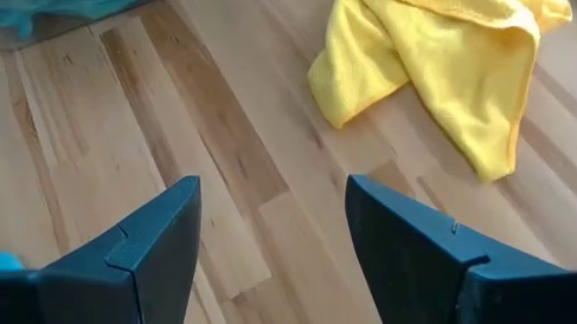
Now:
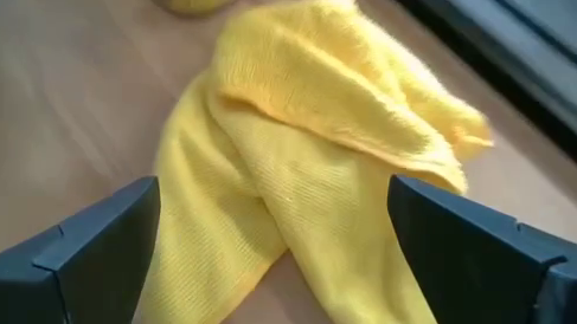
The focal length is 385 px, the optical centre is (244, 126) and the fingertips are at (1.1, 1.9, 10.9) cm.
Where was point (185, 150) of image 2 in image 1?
[347, 18]
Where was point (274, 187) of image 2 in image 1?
[403, 41]
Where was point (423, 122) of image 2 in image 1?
[516, 3]
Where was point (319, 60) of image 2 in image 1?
out of view
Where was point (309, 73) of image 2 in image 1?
out of view
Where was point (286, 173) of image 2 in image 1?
[411, 33]
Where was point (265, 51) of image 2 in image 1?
out of view
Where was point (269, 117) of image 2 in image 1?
[402, 1]
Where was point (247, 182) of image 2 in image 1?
[385, 39]
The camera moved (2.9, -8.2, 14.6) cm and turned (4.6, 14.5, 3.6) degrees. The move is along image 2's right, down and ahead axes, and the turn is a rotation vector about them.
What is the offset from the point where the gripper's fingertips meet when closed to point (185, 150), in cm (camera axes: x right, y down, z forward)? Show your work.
Match in image 1: (347, 18)
Lens distortion: small
Corrected for the turn = (347, 18) rotated by (-4.6, -14.5, -3.6) degrees = (241, 51)
Parallax in y = 51 - 150 = -99 px
Pixels from centre = 51 - 126 = -75 px
Depth = (focal length · move down - pixels from centre · move ahead) / parallax = (385 · (-8.2) - (-75) · 14.6) / (-99) = (-3157 - (-1095)) / (-99) = -2062 / (-99) = 20.8 cm
Right of the camera = (x - centre x) · depth / focal length = (185 - 244) · 20.8 / 385 = -3.2 cm
Down from the camera = (y - centre y) · depth / focal length = (150 - 126) · 20.8 / 385 = 1.3 cm
Offset = (right, down, depth) - fingertips = (-3.2, 1.3, 20.8) - (1.1, 1.9, 10.9) = (-4.3, -0.6, 9.9) cm
Would the fingertips close on that exact spot? no
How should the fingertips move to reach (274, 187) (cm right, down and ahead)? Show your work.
Match in image 1: (403, 41)
Lens distortion: small
Corrected for the turn = (403, 41) rotated by (-4.6, -14.5, -3.6) degrees = (292, 71)
Parallax in y = 71 - 187 = -116 px
Pixels from centre = 71 - 126 = -55 px
Depth = (focal length · move down - pixels from centre · move ahead) / parallax = (385 · (-8.2) - (-55) · 14.6) / (-116) = (-3157 - (-803)) / (-116) = -2354 / (-116) = 20.3 cm
Right of the camera = (x - centre x) · depth / focal length = (274 - 244) · 20.3 / 385 = 1.6 cm
Down from the camera = (y - centre y) · depth / focal length = (187 - 126) · 20.3 / 385 = 3.2 cm
Offset = (right, down, depth) - fingertips = (1.6, 3.2, 20.3) - (1.1, 1.9, 10.9) = (0.5, 1.3, 9.4) cm
Would the fingertips close on that exact spot? no
